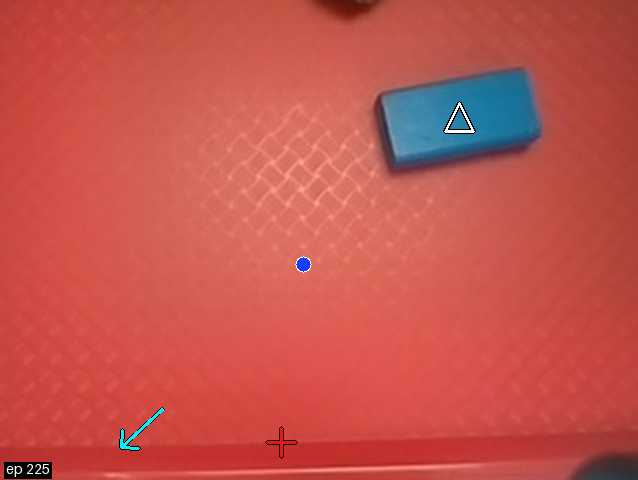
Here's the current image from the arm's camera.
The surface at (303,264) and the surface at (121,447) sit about 10.4cm from each other.
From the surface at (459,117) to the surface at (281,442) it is 14.9cm.
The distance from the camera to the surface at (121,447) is 27.6cm.
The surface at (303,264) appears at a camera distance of 29.1cm.
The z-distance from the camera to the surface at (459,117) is 28.9cm.
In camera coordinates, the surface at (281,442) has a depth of 27.9cm.
